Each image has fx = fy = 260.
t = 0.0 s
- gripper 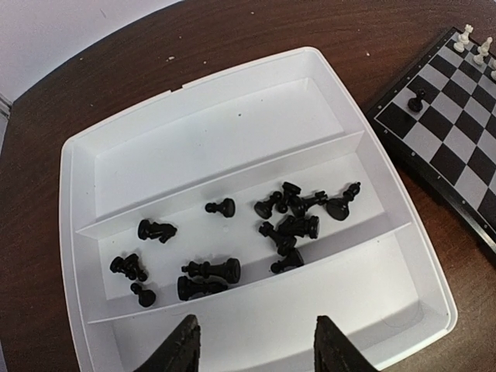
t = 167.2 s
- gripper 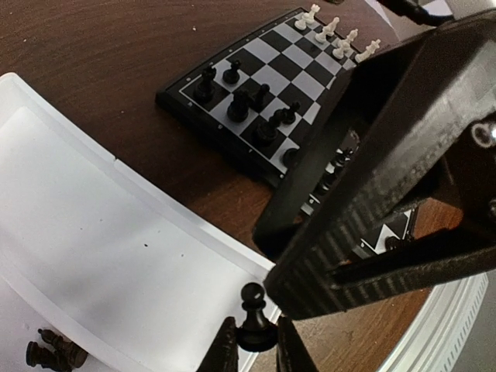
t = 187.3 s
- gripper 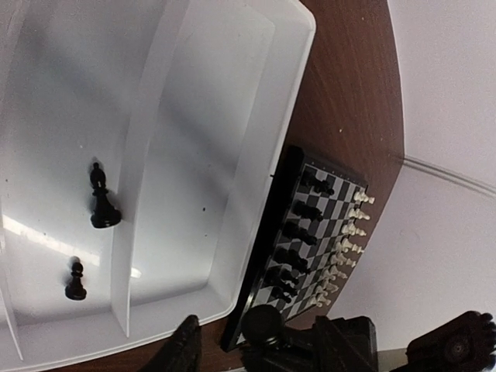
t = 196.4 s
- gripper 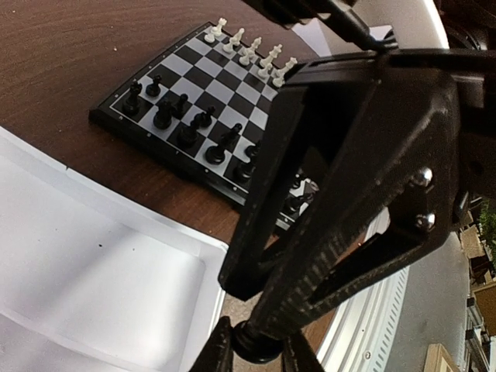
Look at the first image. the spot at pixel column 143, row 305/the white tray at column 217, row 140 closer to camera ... the spot at pixel column 143, row 305
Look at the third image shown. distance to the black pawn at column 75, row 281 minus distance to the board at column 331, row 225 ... -26.7 centimetres
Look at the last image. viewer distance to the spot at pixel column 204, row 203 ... 24.1 centimetres
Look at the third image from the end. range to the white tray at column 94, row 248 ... 15.3 centimetres
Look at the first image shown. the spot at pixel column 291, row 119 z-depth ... 24.0 centimetres
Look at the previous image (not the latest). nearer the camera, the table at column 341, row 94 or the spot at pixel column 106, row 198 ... the spot at pixel column 106, row 198
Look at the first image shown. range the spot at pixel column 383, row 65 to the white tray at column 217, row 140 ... 21.5 centimetres
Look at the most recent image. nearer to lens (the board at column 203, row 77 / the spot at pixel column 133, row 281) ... the spot at pixel column 133, row 281
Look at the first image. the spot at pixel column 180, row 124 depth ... 25.5 centimetres
